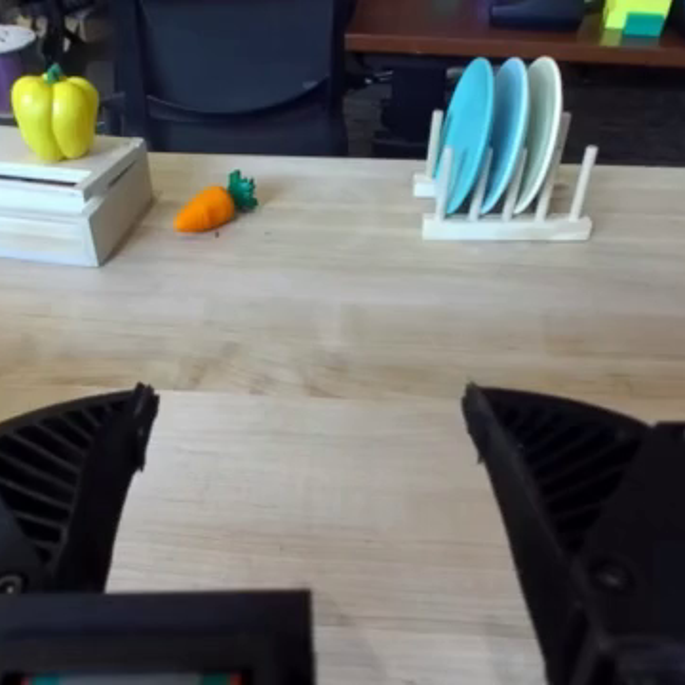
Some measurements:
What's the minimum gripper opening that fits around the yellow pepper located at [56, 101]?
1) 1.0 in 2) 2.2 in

2

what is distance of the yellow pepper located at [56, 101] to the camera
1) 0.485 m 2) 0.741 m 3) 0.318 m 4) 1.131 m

1

